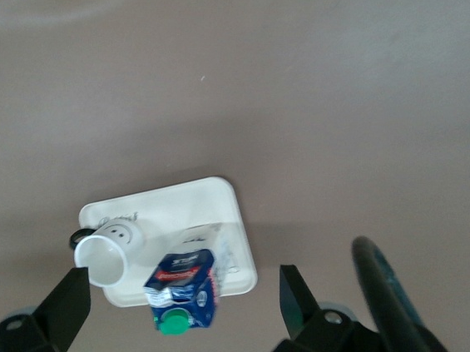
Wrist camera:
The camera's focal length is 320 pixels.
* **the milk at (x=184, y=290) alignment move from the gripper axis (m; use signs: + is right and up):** -0.012, -0.123
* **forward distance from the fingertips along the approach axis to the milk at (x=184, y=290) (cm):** 19.7
